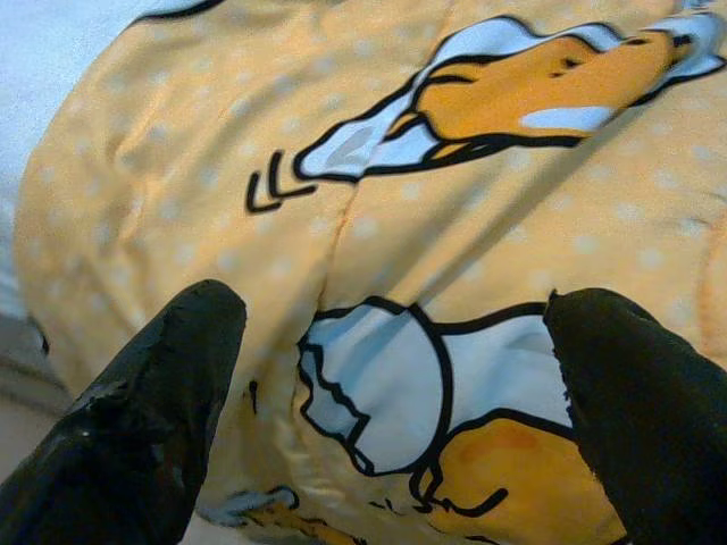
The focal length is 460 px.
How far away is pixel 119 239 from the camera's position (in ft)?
0.83

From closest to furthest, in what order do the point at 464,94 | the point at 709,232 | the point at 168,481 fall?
the point at 168,481 < the point at 709,232 < the point at 464,94

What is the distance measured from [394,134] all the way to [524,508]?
194mm

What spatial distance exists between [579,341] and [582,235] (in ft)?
0.40

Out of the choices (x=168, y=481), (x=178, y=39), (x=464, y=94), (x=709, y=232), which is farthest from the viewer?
(x=178, y=39)

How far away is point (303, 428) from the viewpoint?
256mm

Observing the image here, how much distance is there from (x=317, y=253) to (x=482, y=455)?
124mm

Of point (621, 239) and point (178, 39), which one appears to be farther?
point (178, 39)

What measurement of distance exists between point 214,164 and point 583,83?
196 millimetres

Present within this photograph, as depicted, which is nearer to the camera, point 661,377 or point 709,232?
point 661,377

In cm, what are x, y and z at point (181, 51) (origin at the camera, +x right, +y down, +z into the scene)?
(-11.9, -14.2, 29.9)

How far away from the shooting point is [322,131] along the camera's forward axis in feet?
0.82

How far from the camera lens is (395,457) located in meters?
0.24

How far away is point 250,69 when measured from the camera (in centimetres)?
28.6

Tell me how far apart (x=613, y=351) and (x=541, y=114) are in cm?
16.9

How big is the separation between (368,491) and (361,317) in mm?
126

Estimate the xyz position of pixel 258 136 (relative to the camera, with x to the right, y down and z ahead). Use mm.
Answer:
(-58, -72, 253)

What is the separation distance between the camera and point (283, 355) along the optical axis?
0.23 metres

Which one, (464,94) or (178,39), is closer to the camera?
(464,94)

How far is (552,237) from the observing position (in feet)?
0.65

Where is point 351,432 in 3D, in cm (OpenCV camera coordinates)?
(-0.6, 8.7, 24.3)

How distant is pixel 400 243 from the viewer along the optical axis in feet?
0.68

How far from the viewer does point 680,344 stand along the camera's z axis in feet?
0.25
